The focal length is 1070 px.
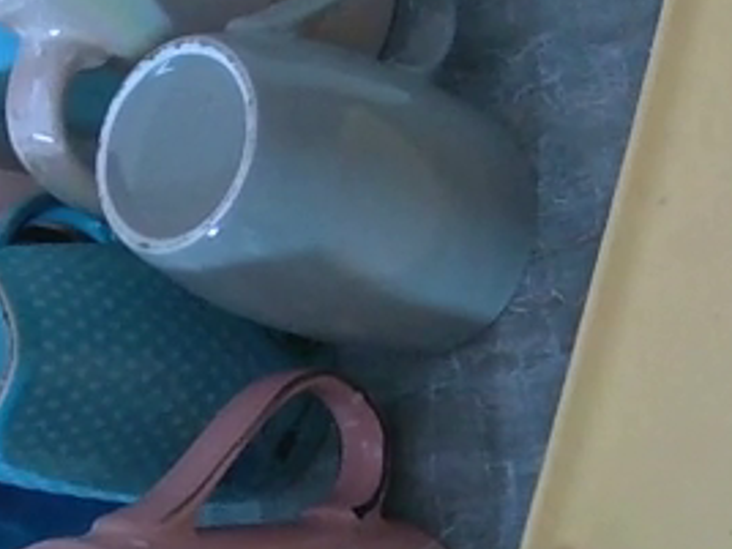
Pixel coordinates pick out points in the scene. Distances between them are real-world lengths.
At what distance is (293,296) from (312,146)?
40mm

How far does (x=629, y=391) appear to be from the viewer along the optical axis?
0.927ft

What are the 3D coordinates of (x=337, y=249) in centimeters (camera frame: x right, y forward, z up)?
(-0.6, 26.3, 0.6)

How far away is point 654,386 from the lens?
0.916 feet

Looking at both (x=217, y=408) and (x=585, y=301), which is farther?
(x=217, y=408)

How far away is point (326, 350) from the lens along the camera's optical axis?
0.352 m

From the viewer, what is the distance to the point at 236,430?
28.1 cm

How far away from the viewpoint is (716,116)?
0.919ft

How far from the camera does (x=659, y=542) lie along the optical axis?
0.891 feet

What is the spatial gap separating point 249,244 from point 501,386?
98 millimetres

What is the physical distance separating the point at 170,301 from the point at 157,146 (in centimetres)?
6.0

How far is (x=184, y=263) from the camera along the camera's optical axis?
0.258 metres

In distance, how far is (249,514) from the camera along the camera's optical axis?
354 mm

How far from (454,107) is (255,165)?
0.079 meters

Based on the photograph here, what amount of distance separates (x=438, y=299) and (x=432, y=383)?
0.043 meters

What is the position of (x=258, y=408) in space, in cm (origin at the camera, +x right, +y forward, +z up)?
(-2.7, 28.6, -3.5)

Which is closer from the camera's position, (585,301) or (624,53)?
(585,301)

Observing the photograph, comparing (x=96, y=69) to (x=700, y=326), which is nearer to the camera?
(x=700, y=326)

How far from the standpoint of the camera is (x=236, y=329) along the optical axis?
32.5 centimetres

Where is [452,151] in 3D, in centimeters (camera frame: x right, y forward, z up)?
(2.4, 28.9, 3.3)
